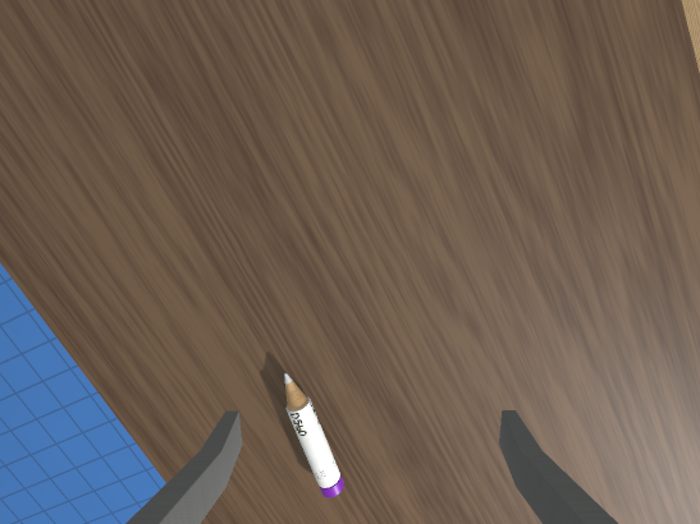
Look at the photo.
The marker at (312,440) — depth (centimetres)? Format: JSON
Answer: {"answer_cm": 27.1}
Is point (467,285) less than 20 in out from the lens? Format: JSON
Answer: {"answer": true}
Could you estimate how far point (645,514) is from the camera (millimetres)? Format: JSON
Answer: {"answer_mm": 295}
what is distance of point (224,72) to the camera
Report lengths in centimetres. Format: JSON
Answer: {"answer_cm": 22.2}
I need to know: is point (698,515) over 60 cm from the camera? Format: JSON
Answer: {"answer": false}
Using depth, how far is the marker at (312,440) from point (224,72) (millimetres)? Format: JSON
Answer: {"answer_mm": 207}
